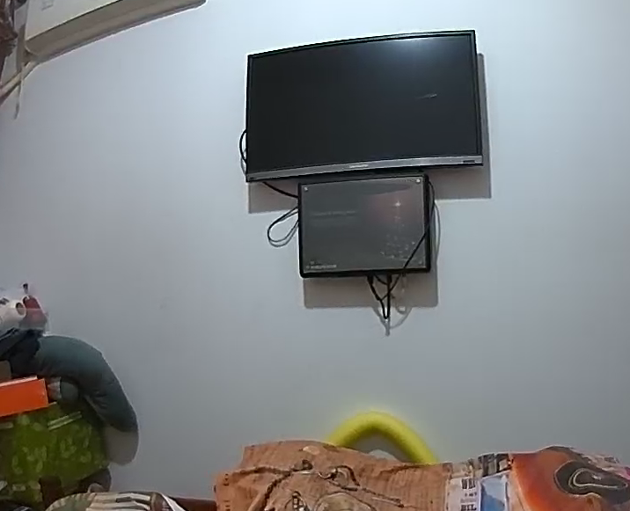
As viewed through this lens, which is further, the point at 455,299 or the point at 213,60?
the point at 213,60

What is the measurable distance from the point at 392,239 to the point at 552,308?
515 millimetres

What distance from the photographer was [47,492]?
1.265 meters

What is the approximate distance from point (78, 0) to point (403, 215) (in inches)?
62.77

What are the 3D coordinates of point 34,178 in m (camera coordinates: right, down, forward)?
(-1.184, -0.375, 2.071)

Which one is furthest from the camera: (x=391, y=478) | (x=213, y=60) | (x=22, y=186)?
(x=22, y=186)

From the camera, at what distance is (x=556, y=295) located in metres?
1.493

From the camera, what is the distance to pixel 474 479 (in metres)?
0.929

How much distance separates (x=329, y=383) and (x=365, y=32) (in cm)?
115.2

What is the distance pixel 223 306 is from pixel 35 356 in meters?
0.669

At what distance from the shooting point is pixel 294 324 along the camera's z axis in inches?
67.69

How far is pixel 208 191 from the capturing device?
5.989 ft

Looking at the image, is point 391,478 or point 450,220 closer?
point 391,478

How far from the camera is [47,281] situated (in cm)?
202.1

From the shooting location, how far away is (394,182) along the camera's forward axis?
1.575 meters

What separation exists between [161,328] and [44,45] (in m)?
1.372

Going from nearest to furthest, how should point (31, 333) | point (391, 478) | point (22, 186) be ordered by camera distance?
1. point (391, 478)
2. point (31, 333)
3. point (22, 186)

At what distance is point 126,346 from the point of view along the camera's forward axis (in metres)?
1.896

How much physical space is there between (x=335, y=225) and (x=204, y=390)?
2.366 feet

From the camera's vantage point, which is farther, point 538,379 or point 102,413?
point 102,413

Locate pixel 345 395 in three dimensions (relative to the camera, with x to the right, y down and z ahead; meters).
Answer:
(0.092, 0.436, 1.663)

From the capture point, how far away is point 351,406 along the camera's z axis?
1.655m

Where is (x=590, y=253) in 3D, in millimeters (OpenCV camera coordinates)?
(808, -30, 1469)
